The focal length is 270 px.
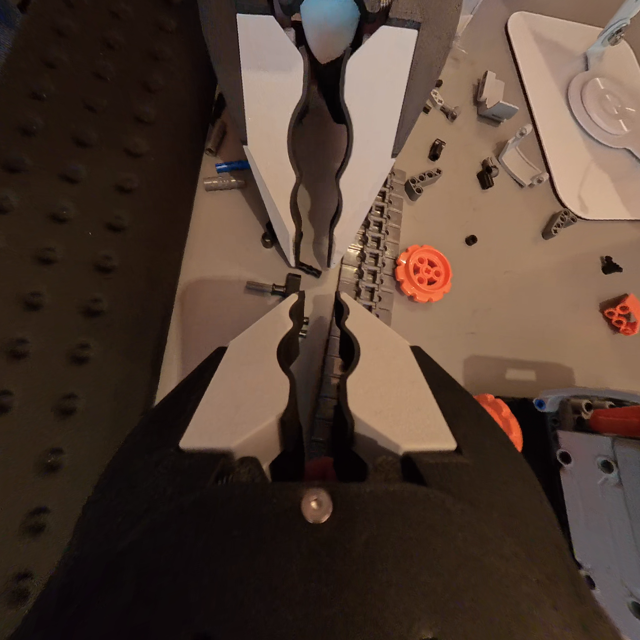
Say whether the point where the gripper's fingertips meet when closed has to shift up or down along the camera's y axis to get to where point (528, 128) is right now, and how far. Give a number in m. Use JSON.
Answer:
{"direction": "up", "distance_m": 0.134}

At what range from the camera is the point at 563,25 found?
27.8cm

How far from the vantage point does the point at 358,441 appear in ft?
0.24

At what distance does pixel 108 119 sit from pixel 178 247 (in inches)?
2.91

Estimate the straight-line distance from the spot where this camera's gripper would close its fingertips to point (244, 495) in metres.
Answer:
0.11

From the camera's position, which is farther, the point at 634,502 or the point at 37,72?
the point at 37,72

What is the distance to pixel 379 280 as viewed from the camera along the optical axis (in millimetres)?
179

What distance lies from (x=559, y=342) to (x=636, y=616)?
0.497 feet

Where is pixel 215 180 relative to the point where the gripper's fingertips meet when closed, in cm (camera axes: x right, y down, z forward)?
(-6.4, -7.0, 1.1)

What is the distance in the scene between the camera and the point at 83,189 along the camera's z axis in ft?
0.44

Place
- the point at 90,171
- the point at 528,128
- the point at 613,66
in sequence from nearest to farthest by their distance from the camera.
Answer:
1. the point at 90,171
2. the point at 528,128
3. the point at 613,66

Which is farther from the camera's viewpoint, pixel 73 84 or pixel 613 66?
pixel 613 66

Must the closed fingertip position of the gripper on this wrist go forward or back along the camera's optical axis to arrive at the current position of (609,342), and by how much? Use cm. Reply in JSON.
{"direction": "forward", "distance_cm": 5.9}

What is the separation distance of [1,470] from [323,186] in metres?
0.21

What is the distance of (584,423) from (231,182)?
0.24 meters

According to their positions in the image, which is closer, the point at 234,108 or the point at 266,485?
the point at 266,485

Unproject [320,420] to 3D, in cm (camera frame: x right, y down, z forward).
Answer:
(0.0, 5.7, 15.2)

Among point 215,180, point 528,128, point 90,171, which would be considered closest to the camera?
point 90,171

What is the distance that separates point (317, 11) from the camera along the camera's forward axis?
10.7 centimetres

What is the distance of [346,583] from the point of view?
0.04 m

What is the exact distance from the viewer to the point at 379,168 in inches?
4.89

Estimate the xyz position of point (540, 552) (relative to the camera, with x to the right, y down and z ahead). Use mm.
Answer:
(39, 41, 47)

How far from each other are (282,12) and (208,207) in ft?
0.32

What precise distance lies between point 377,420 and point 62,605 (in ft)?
0.21

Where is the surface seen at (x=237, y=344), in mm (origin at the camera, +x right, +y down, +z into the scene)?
(-29, 8, 94)

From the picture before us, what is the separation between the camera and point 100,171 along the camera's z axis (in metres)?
0.14

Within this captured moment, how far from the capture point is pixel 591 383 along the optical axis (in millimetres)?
200
